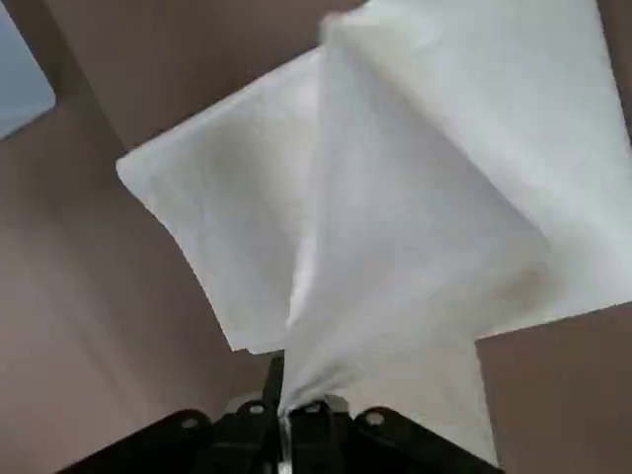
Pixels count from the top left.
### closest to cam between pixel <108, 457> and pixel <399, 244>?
Pixel <108, 457>.

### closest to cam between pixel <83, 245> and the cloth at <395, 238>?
The cloth at <395, 238>.

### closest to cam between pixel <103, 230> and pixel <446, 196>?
Pixel <446, 196>.

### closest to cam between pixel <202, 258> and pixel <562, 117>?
Pixel <562, 117>.

